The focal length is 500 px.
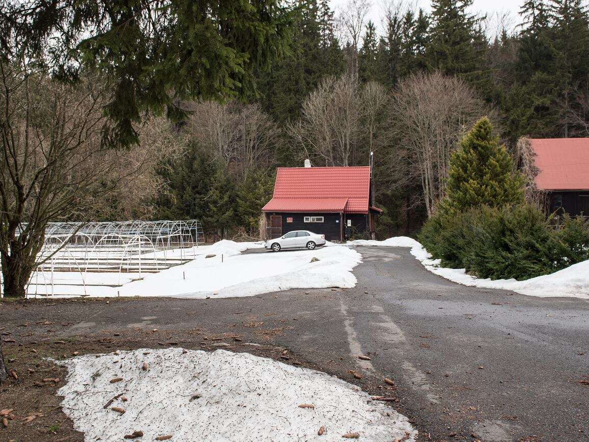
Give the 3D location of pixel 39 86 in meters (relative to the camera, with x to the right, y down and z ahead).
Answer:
(-5.99, -3.17, 11.71)

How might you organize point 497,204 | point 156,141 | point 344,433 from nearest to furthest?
point 344,433 → point 497,204 → point 156,141

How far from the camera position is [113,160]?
13.7 metres

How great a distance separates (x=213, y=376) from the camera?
176 inches

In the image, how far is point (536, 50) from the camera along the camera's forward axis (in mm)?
47514

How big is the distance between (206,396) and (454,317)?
17.4 ft

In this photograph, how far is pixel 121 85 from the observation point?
7.96 m

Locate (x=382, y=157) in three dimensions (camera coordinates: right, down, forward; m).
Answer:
(8.52, -6.15, 48.14)

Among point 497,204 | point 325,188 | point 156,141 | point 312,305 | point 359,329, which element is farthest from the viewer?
point 325,188

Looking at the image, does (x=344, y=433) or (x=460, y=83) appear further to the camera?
(x=460, y=83)

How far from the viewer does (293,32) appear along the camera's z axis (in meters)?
7.42

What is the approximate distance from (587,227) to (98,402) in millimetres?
12449

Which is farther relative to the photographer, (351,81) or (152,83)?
(351,81)

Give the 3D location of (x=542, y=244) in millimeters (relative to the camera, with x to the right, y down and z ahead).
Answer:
(6467, 607, 13021)

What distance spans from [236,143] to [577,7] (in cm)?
3449

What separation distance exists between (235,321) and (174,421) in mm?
4221

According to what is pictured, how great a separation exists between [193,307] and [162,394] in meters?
5.18

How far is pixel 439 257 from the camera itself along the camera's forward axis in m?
20.1

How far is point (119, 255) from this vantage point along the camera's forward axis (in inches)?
1200

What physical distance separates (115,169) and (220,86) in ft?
30.8

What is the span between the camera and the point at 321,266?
17.7m

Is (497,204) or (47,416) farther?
(497,204)

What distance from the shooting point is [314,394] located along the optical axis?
4231 mm
